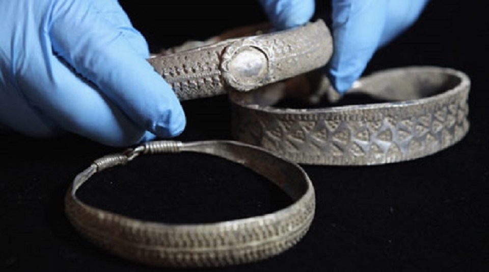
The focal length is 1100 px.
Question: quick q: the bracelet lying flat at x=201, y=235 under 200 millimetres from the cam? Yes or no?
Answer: no

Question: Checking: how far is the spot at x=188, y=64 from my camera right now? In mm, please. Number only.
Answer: 372

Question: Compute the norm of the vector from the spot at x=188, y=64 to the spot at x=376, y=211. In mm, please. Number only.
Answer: 80

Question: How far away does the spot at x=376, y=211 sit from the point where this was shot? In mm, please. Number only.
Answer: 359

